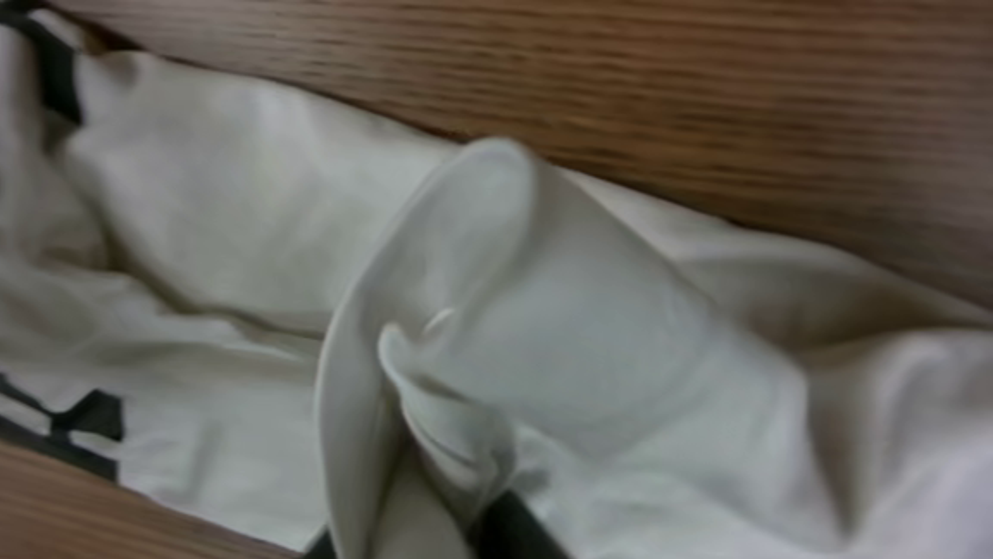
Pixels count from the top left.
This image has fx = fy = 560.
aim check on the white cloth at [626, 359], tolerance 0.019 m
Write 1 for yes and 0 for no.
0
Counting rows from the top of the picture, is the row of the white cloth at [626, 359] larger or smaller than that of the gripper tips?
smaller
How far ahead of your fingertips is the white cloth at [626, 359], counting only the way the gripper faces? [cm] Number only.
2.8
